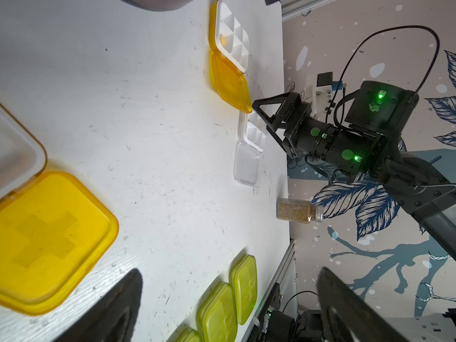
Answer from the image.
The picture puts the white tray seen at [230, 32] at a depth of 29.9 centimetres.
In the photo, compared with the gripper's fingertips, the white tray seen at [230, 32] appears higher.
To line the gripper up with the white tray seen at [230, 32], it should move 0.4 centimetres to the right and 12.8 centimetres up.
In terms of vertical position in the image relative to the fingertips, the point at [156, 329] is further down.
